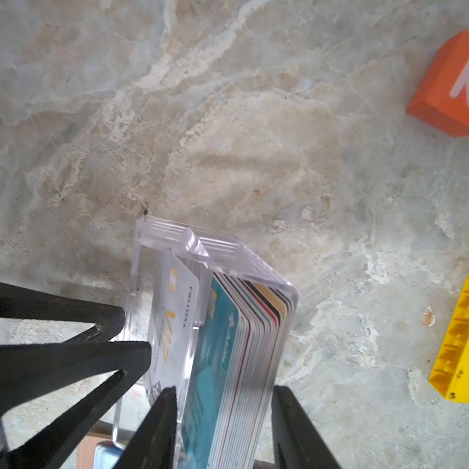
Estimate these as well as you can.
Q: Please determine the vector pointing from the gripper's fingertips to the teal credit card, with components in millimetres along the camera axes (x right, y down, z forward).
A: [-1, -22, 4]
